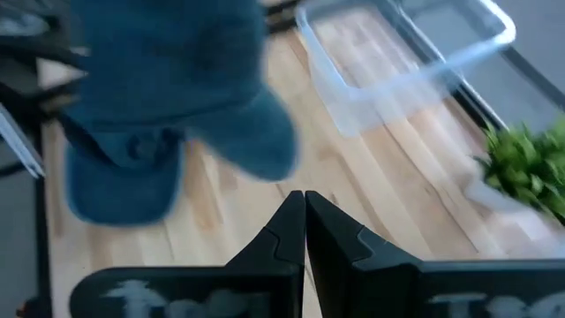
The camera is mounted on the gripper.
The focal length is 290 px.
How far away from the viewer does the surface at 154,191 sit? Approximately 46.5 cm.
Can you tell how far the surface at 166,241 is from the camera? Somewhere near 44.9 cm.
Please tell me whether the surface at 378,18 or the surface at 161,198 is farther from the camera. the surface at 378,18
What depth does the camera see the surface at 526,215 at? I'd say 41.9 cm.
distance camera the surface at 229,279 About 3.4 cm.
Depth estimate for the surface at 64,198, please. That's 49.4 cm.
